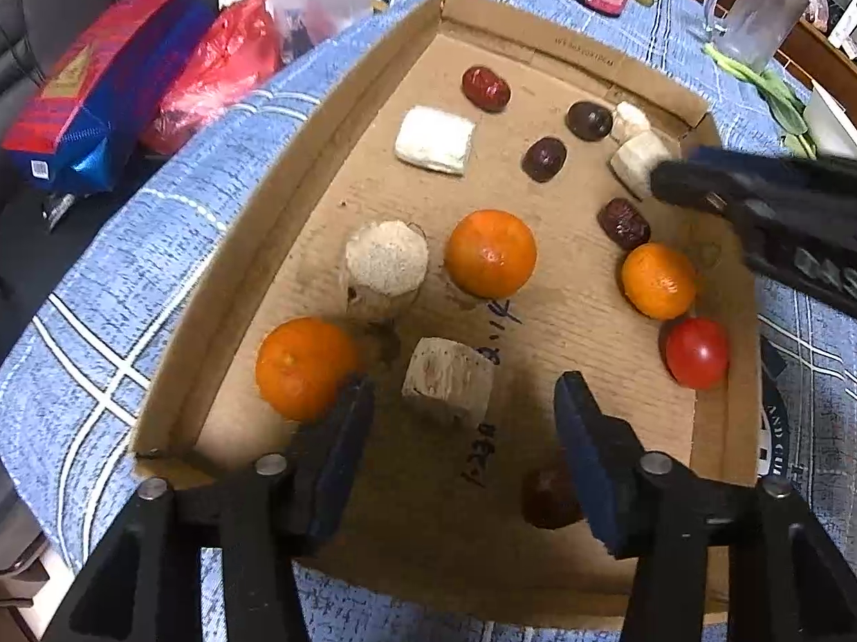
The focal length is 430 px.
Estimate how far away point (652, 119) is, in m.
0.271
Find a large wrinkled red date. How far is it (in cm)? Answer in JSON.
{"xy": [484, 86], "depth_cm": 21.5}
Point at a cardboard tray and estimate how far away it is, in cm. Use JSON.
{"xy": [434, 529], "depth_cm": 12.2}
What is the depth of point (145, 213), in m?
0.146
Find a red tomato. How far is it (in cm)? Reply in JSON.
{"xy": [695, 342], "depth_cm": 16.0}
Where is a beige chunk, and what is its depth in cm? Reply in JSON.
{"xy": [449, 379], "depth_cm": 12.3}
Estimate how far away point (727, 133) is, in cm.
30.4
